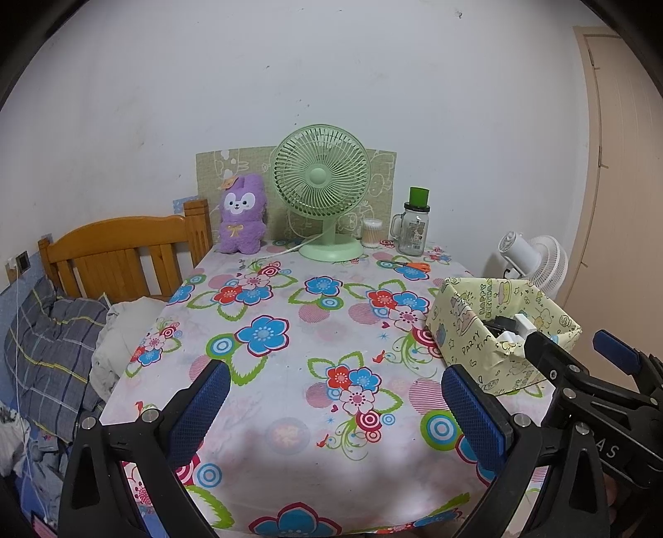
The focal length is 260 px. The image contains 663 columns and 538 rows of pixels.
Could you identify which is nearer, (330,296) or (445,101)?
(330,296)

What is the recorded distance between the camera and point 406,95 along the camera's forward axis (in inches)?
22.81

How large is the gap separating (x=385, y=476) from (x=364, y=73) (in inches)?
34.50

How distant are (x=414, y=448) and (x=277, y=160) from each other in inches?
22.20

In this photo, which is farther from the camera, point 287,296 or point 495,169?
point 495,169

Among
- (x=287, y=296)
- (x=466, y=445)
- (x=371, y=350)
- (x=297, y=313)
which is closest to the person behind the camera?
(x=466, y=445)

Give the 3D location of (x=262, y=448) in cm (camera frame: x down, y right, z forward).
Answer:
(16.3, -7.4, 21.7)

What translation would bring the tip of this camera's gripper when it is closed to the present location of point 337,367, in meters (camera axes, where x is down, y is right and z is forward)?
(0.068, 0.005, 0.196)

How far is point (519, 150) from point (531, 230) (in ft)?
1.167

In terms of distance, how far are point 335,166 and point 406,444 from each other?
0.489 metres

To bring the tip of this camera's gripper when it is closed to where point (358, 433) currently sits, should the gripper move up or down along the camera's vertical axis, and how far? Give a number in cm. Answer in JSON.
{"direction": "down", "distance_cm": 11.9}

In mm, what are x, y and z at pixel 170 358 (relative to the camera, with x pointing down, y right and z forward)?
(102, -244, 313)

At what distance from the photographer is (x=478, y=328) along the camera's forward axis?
0.824ft

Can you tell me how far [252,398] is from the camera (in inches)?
10.78

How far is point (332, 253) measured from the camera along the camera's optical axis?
63.1 centimetres

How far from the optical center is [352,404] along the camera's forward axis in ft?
0.906

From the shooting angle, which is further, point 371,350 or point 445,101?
point 445,101

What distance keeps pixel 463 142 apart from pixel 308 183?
0.574m

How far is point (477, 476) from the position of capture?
0.179 meters

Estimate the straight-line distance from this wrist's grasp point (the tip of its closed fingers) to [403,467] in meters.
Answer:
0.174

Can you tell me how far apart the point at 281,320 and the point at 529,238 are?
1.072 m

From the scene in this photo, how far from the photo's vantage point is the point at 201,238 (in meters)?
0.680

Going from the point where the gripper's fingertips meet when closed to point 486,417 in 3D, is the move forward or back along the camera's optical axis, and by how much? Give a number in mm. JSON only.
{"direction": "back", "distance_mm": 63}

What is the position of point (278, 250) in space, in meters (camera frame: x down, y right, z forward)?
(-0.105, -0.154, 0.679)

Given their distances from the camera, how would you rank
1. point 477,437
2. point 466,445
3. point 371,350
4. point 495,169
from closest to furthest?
point 477,437 < point 466,445 < point 371,350 < point 495,169

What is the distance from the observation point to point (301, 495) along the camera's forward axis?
6.90 inches

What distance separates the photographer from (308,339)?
373mm
